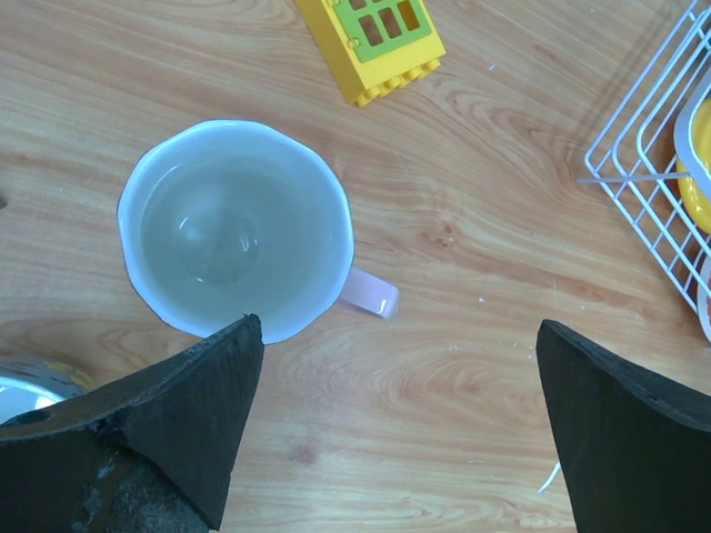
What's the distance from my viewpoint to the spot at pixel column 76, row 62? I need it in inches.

10.3in

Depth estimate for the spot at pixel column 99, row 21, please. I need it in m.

0.264m

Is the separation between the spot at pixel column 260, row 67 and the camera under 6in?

No

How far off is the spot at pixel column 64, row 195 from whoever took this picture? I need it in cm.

25.9cm

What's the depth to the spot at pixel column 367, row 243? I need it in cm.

31.6cm

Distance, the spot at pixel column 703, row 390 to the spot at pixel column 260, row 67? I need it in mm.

493mm

